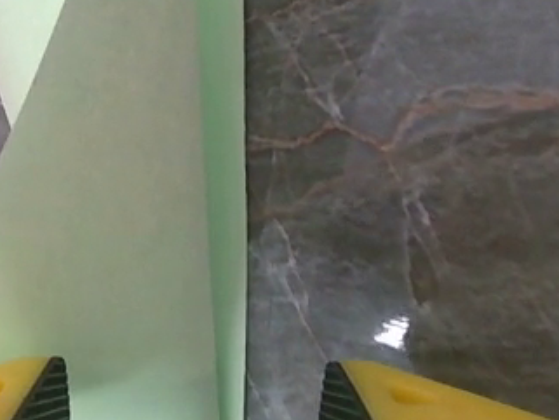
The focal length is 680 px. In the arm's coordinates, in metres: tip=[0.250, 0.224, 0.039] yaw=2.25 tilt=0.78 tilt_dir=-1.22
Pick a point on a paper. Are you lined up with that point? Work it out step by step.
Paper: pixel (100, 258)
Spot straight below the gripper: (298, 324)
Gap right in the picture ~ -0.027 m
Gap up in the picture ~ 0.009 m
Picture right, in the arm's axes = (cos(yaw), sin(yaw)) = (cos(2.25), sin(2.25)) = (-0.628, 0.778)
Picture up, in the arm's axes = (-sin(yaw), cos(yaw)) = (-0.778, -0.628)
Move = gap right * picture right + gap up * picture up = -0.027 * (-0.628, 0.778) + 0.009 * (-0.778, -0.628) = (0.010, -0.027) m
New position = tip + move = (0.250, 0.224) + (0.010, -0.027) = (0.260, 0.197) m
Distance to move = sqrt(0.010**2 + (-0.027)**2) = 0.029 m
Lined up (within 0.02 m)? 0.029 >= 0.02, so no
